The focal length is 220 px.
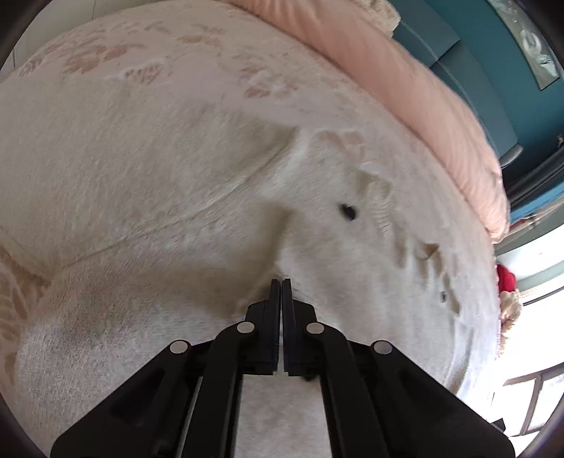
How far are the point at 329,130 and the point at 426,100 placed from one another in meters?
0.435

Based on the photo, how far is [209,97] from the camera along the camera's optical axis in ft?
0.555

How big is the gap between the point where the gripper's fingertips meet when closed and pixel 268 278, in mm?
12

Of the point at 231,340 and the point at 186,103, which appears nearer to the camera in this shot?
the point at 231,340

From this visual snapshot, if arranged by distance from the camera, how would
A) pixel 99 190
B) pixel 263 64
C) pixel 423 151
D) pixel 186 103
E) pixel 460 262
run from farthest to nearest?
pixel 423 151 → pixel 460 262 → pixel 263 64 → pixel 186 103 → pixel 99 190

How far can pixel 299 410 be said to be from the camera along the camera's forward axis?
0.111m

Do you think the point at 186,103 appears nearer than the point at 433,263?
Yes

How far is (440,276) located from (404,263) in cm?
11.2

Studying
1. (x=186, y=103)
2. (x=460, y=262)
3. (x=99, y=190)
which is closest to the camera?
(x=99, y=190)

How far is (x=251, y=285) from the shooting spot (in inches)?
5.20

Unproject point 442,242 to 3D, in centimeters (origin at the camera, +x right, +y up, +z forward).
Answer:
(30.0, -2.3, 32.2)

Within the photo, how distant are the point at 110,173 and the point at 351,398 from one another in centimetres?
16.7

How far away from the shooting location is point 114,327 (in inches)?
3.24

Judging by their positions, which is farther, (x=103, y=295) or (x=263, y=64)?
(x=263, y=64)

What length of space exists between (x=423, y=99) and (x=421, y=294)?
51.1 cm

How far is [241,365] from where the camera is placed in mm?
62

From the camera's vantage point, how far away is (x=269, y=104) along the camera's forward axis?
0.679 feet

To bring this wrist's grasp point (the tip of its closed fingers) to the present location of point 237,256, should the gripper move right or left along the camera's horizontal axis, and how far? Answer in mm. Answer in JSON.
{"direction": "left", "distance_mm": 28}

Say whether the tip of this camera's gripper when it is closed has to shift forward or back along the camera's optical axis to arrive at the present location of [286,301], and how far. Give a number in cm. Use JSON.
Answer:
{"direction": "back", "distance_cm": 3.1}

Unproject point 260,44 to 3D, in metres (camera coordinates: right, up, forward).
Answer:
(-0.036, 0.315, 0.268)

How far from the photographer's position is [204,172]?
5.62 inches

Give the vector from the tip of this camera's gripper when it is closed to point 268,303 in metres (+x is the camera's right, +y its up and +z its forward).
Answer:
(-0.006, 0.000, -0.033)

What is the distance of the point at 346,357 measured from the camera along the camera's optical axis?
60 millimetres

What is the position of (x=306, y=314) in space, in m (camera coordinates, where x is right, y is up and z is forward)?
(0.011, -0.037, 0.090)

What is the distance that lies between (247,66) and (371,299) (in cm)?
30.5

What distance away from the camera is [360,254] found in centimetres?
19.1

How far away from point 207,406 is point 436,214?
455 millimetres
